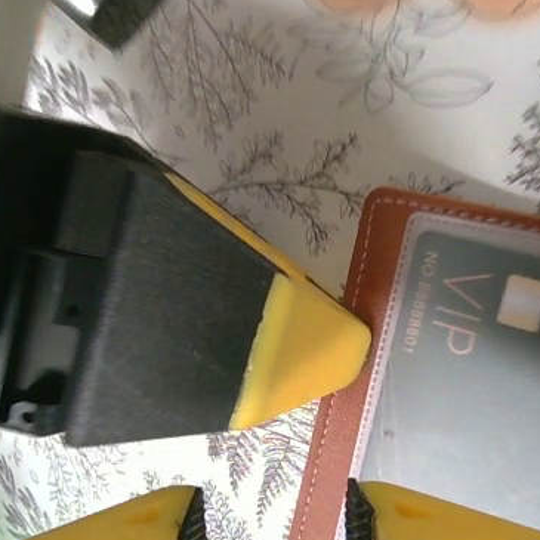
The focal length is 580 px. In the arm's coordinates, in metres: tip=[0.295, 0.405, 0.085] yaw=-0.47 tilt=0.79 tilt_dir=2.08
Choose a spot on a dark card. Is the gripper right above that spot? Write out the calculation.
Dark card: at (531, 379)
Going straight down, the gripper lands at: (432, 429)
Gap right in the image ≈ 0.022 m
Gap up in the image ≈ 0.014 m
Image right, in the arm's axes = (cos(yaw), sin(yaw)) = (cos(-0.47), sin(-0.47)) = (0.892, -0.453)
Image up, in the arm's axes = (-sin(yaw), cos(yaw)) = (0.453, 0.892)
Move = gap right × image right + gap up × image up = 0.022 × (0.892, -0.453) + 0.014 × (0.453, 0.892) = (0.026, 0.003) m
New position = tip + move = (0.295, 0.405) + (0.026, 0.003) = (0.321, 0.408) m
Distance to move = √(0.026² + 0.003²) = 0.026 m
Lined up (within 0.02 m)? 0.026 ≥ 0.02, so no
